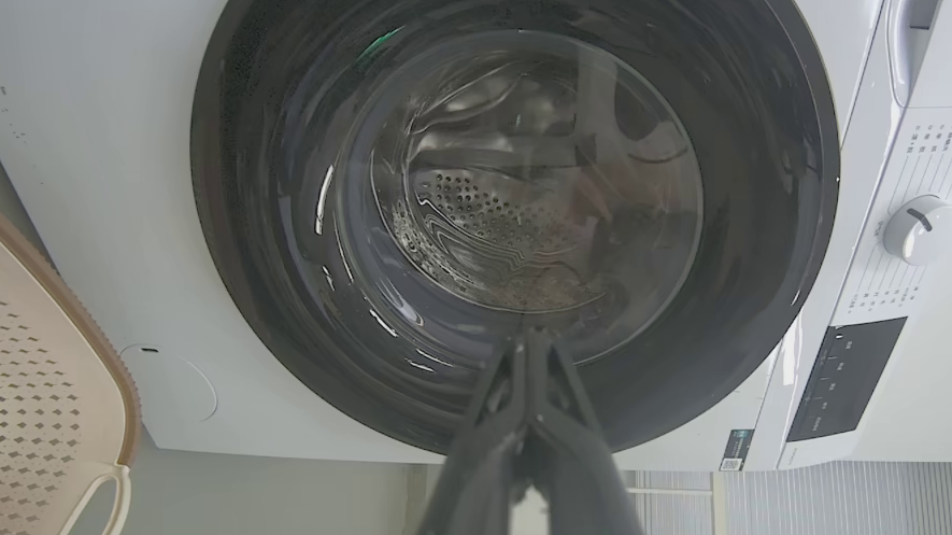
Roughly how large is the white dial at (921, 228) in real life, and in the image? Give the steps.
Physical size ≈ 5.7 cm
Edges: (904, 259), (939, 198)
Apparent size = √((939 - 904)² + (259 - 198)²) = 70 px
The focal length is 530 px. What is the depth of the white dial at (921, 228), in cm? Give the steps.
Distance = focal length · physical size / apparent size = 530 · 5.7 / 70 = 43.2 cm
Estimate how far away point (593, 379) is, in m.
0.516
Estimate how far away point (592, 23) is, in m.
0.366
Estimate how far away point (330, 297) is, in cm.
47.1
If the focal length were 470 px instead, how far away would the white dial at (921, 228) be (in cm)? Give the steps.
Distance = focal length · physical size / apparent size = 470 · 5.7 / 70 = 38.3 cm
